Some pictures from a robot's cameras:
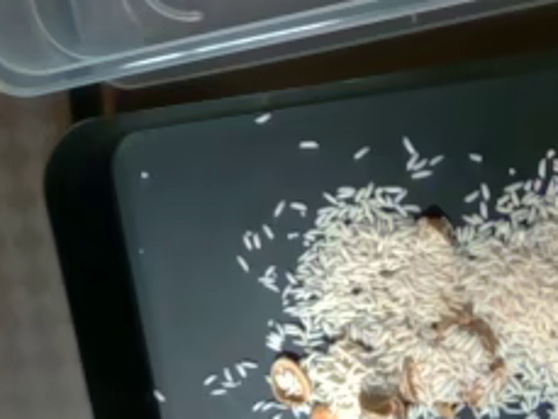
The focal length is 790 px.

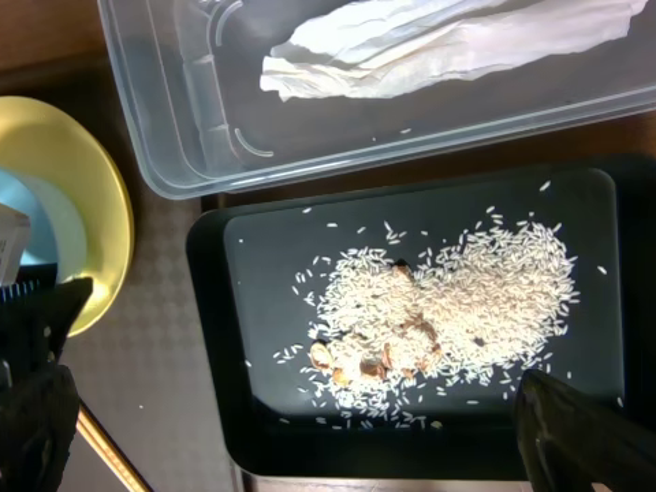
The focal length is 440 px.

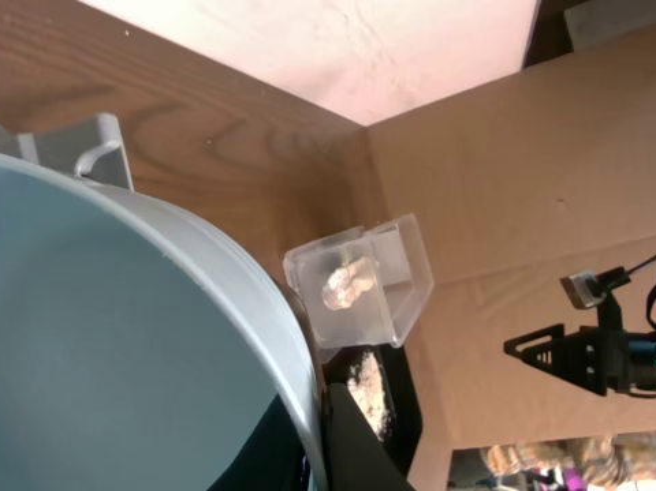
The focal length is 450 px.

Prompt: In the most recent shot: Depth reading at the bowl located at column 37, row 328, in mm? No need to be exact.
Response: 129 mm.

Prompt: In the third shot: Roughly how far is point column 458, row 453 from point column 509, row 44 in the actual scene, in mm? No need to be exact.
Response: The distance is about 927 mm.

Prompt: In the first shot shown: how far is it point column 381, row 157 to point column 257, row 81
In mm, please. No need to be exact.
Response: Estimated: 54 mm.

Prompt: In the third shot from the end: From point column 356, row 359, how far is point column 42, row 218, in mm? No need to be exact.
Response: It comes to 139 mm.

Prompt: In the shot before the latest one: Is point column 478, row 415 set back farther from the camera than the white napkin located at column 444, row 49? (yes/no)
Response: Yes

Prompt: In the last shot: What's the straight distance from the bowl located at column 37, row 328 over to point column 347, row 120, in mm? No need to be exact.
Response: roughly 862 mm

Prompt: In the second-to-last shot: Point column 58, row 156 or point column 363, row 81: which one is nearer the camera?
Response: Point column 363, row 81 is closer.

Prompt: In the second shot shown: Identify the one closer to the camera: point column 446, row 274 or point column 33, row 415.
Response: It's point column 33, row 415.

